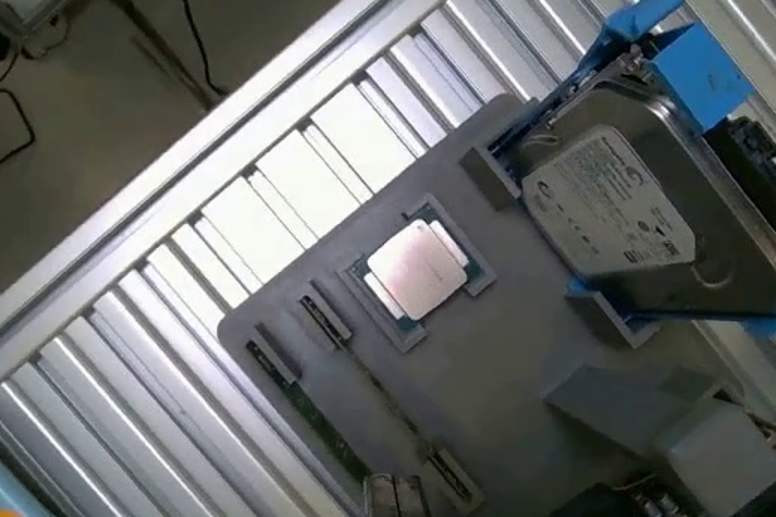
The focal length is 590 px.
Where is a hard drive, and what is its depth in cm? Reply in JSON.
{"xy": [627, 218], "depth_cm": 22.8}
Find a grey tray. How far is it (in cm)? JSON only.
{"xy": [513, 347], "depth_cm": 31.9}
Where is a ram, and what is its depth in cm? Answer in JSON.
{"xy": [314, 416], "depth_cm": 31.3}
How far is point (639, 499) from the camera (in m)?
0.267
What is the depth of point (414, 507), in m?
0.129
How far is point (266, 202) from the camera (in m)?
0.326
